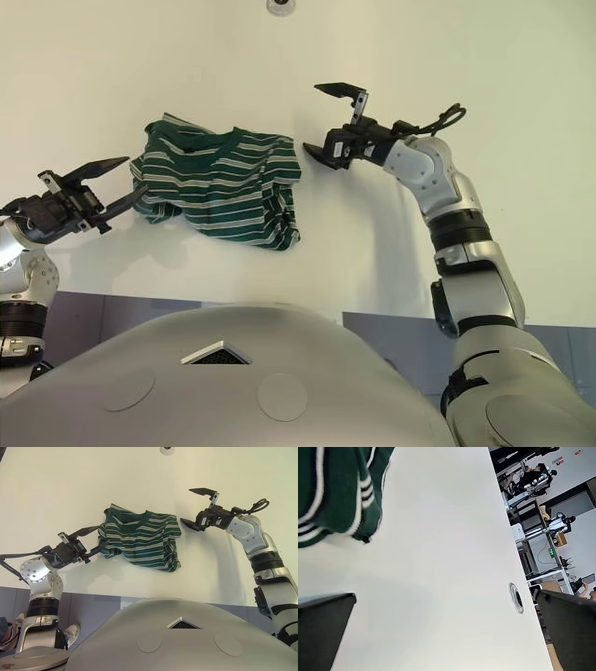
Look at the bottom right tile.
Can you see whether the spot at pixel (310,666) or the spot at pixel (363,531) is farther from the camera? Use a full sentence.
Out of the spot at pixel (310,666) and the spot at pixel (363,531), the one further from the camera is the spot at pixel (363,531).

depth of the spot at pixel (325,538)
Use a full sentence.
From the lens, the spot at pixel (325,538) is about 106 mm away.

Guess how far the spot at pixel (584,604) is from the lens. Use a full sentence.
Relative to the camera, the spot at pixel (584,604) sits at a depth of 64 mm.

Please determine how far apart the spot at pixel (310,666) and the spot at pixel (541,591) are. Use a full sentence.
The spot at pixel (541,591) lies at a distance from the spot at pixel (310,666) of about 106 mm.

How much farther from the camera is the spot at pixel (541,591) than the spot at pixel (306,611)? Use a full sentence.
The spot at pixel (541,591) is farther from the camera than the spot at pixel (306,611) by 27 mm.

What's the distance from my viewpoint to the spot at pixel (328,611)? Use a full sentence.
Measured from the camera, the spot at pixel (328,611) is 79 mm away.

